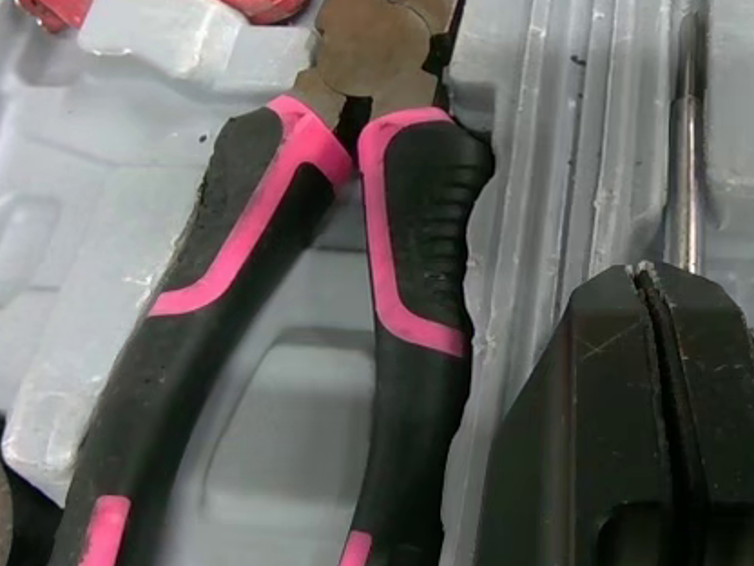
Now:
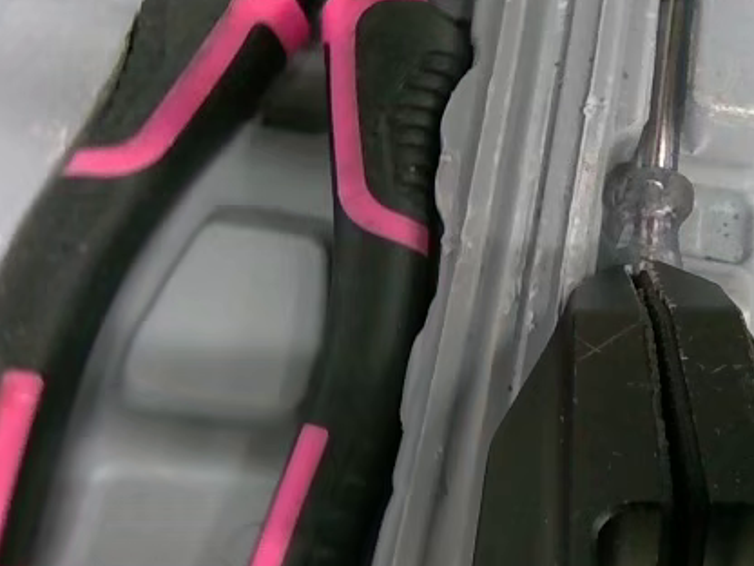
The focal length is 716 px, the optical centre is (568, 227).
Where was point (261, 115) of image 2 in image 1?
[317, 243]
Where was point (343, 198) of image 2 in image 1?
[380, 311]
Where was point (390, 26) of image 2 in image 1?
[415, 148]
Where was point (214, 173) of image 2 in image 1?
[275, 300]
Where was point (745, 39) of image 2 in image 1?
out of view
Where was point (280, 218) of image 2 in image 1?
[331, 335]
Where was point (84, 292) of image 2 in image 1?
[166, 419]
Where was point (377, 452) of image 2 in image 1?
[421, 553]
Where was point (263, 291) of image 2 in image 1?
[319, 404]
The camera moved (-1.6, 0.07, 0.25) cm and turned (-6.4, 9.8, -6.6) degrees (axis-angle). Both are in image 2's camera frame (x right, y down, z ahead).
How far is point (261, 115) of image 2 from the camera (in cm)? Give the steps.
Match in image 1: (317, 243)
Lens distortion: small
Without the rotation = (317, 243) rotated by (6.4, -9.8, 6.6) degrees = (172, 122)
Disparity in x = 172 − 261 = -89 px
Pixels from centre = 172 − 568 = -396 px
Depth = (focal length × move right − pixels from centre × move ahead) / disparity = (716 × (-1.6) − (-396) × 0.25) / (-89) = (-1145.6 − (-99)) / (-89) = -1046.6 / (-89) = 11.8 cm
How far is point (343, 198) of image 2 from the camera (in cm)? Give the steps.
Match in image 1: (380, 311)
Lens distortion: small
Without the rotation = (380, 311) rotated by (6.4, -9.8, 6.6) degrees = (239, 203)
Disparity in x = 239 − 343 = -104 px
Pixels from centre = 239 − 568 = -329 px
Depth = (focal length × move right − pixels from centre × move ahead) / disparity = (716 × (-1.6) − (-329) × 0.25) / (-104) = (-1145.6 − (-82.25)) / (-104) = -1063.35 / (-104) = 10.2 cm
